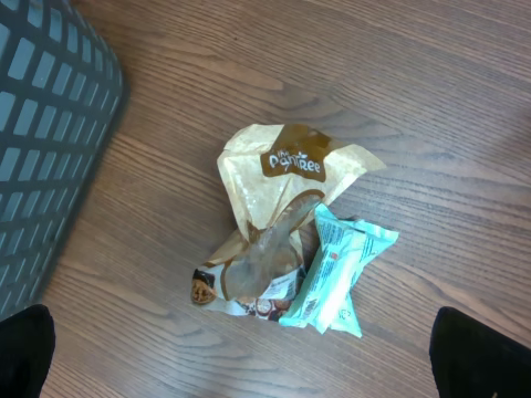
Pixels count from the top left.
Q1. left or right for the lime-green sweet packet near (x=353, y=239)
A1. Right

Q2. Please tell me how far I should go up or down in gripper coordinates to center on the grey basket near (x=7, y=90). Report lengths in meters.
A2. Up: 0.034 m

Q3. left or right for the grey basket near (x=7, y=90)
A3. Left

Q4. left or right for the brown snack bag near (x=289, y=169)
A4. Right

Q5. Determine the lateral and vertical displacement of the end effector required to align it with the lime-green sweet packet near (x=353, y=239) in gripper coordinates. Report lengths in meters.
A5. Right: 0.110 m, down: 0.113 m

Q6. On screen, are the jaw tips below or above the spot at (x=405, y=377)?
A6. Above

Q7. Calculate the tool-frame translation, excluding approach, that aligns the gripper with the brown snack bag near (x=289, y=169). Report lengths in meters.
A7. Right: 0.045 m, down: 0.045 m

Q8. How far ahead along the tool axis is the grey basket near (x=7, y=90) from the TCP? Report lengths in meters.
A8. 0.173 m

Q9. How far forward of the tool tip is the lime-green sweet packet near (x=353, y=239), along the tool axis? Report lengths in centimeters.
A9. 22.2 cm

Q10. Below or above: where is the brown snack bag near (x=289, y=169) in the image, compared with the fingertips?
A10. Above

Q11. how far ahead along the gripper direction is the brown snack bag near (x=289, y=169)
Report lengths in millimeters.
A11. 231 mm

